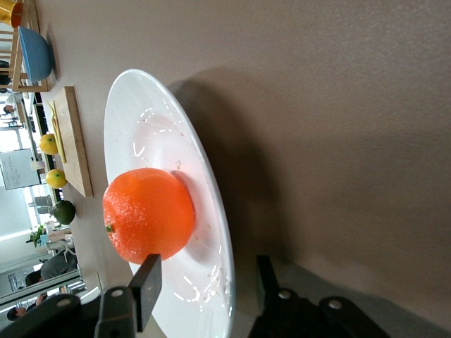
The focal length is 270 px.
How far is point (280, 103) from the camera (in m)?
0.14
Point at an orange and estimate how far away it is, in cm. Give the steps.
Location: (148, 204)
Edges: (105, 222), (192, 206)
Span in pixels = sqrt((192 - 105)**2 + (222 - 206)**2) = 88 px
Actual span ~ 6.5 cm
Distance = focal length * actual span / span in pixels = 270 * 6.5 / 88 = 19.9 cm
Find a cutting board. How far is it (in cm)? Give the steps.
Location: (75, 169)
Edges: (62, 89), (80, 192)
Span in pixels = sqrt((80 - 62)**2 + (192 - 89)**2) = 105 px
Actual span ~ 23.7 cm
Distance = focal length * actual span / span in pixels = 270 * 23.7 / 105 = 60.9 cm
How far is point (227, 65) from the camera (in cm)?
16.3
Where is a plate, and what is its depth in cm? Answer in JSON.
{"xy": [149, 133], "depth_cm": 24.3}
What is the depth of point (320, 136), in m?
0.12
